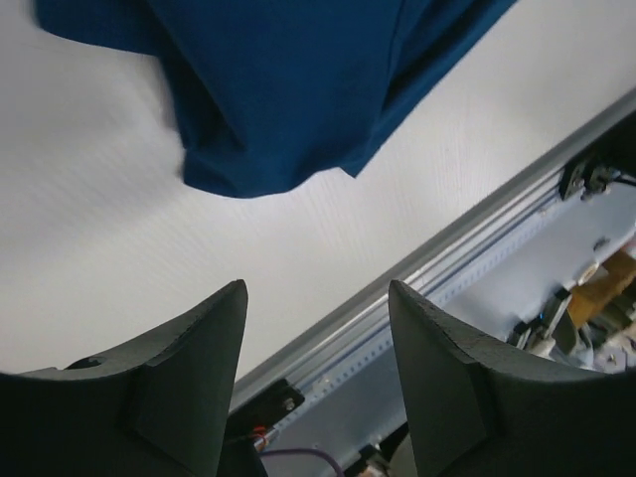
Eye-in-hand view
the surface at column 599, row 56 z-depth:
347mm
nearer to lens (the surface at column 382, row 226 / the surface at column 144, row 462):
the surface at column 144, row 462
far object the surface at column 145, row 112 vs the surface at column 179, row 249:
the surface at column 179, row 249
